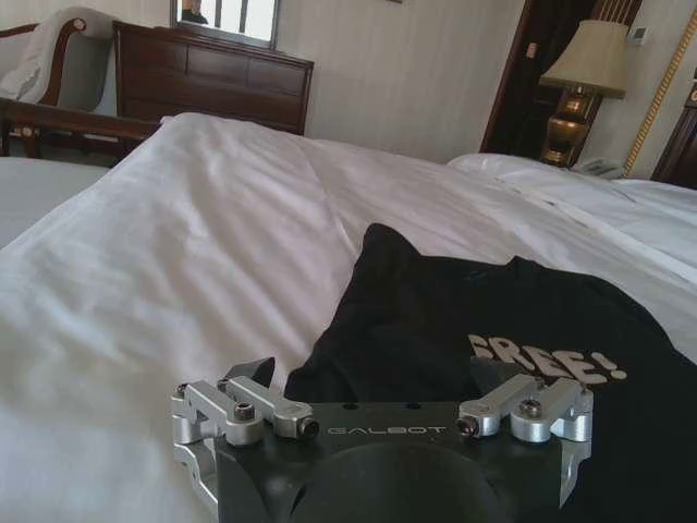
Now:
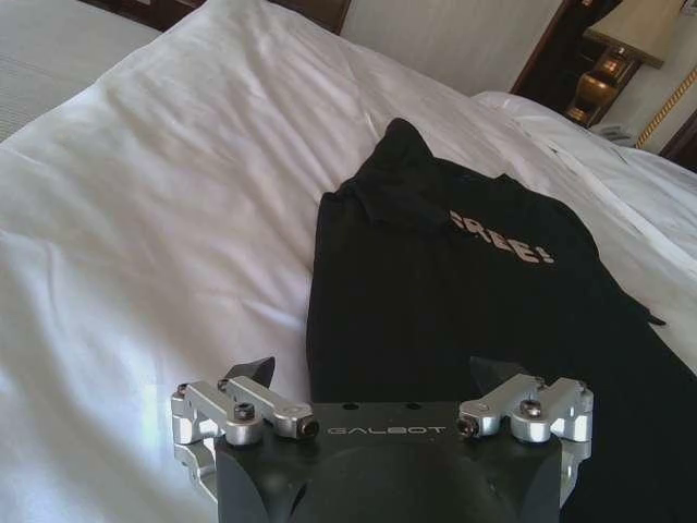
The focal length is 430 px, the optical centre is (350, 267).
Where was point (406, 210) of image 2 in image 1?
[412, 367]
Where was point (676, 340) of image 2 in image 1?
out of view
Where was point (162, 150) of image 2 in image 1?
[23, 382]
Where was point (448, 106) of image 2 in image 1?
[427, 183]
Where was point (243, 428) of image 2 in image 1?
moved
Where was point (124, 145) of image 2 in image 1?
out of view
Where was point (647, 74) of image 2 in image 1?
[611, 106]
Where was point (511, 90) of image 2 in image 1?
[481, 147]
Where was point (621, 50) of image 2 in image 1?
[579, 89]
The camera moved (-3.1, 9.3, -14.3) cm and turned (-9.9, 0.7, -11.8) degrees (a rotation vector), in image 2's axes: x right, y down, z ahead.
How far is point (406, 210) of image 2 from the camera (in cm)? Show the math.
In image 1: (412, 367)
Lens distortion: small
Corrected for the turn = (412, 367) rotated by (9.9, -0.7, 11.8) degrees = (391, 301)
Disparity in y = 301 − 210 = 91 px
Pixels from centre = 301 − 267 = 34 px
Depth = (focal length × move down − pixels from centre × move ahead) ÷ disparity = (430 × 9.3 − 34 × (-14.3)) ÷ 91 = (3999 − (-486.2)) ÷ 91 = 4485.2 ÷ 91 = 49.3 cm
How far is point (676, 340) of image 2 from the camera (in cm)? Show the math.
In image 1: out of view, so can't triangulate
Depth ≈ 55.5 cm
